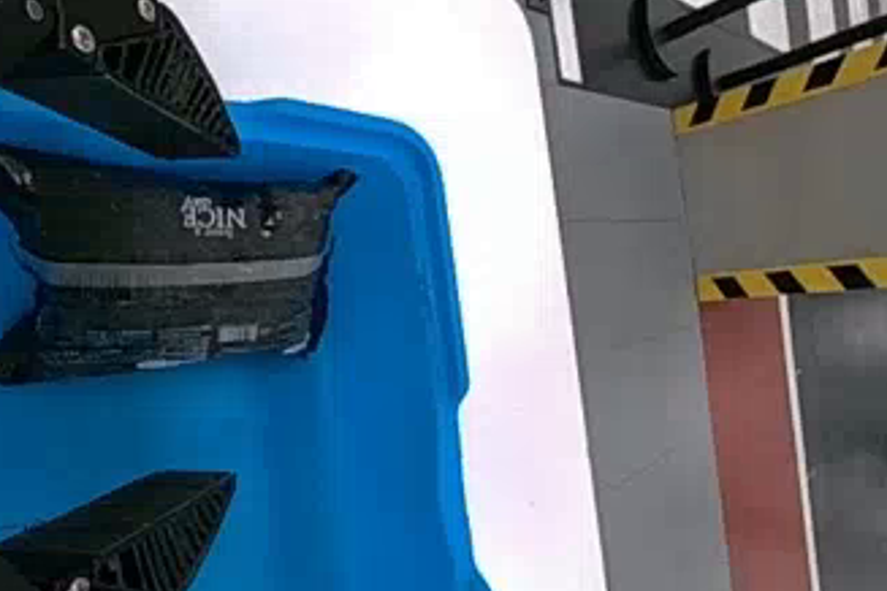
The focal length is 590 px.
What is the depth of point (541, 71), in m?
1.683
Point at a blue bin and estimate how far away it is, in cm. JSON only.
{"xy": [340, 565], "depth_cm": 28.6}
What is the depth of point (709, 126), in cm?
208.2
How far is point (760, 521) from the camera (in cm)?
245.5
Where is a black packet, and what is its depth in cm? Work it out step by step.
Position in the image: (174, 261)
Edges: (137, 370), (153, 175)
Size in the image = √((153 − 137)² + (370 − 175)²) = 196 px
Physical size ≈ 6.9 cm
Depth = focal length × physical size / size in the image = 590 × 6.9 / 196 = 20.8 cm
